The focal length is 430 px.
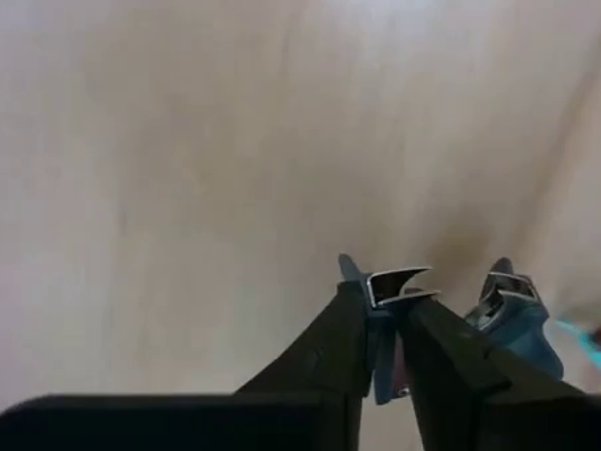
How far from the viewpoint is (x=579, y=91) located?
10.4 centimetres

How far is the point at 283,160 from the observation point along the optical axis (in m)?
0.108

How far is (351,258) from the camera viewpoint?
0.393ft

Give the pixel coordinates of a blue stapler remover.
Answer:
[520, 335]

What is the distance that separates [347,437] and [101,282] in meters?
0.082

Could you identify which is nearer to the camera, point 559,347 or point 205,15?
point 205,15

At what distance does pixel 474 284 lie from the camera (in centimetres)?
12.6

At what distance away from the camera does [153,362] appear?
0.129 meters

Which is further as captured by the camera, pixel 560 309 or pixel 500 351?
pixel 560 309

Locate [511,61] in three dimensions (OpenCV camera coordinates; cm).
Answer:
(5.2, -4.0, 10.1)

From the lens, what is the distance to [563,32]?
0.099m

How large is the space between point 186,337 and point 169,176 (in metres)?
0.047

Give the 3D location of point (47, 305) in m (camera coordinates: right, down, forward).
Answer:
(-0.066, 0.021, 0.120)

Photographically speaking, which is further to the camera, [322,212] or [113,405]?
[322,212]

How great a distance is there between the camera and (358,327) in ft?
0.266

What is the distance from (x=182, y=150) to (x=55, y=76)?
0.030 metres

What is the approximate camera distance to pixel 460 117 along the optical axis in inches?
4.17

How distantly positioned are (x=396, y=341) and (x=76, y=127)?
0.087 metres
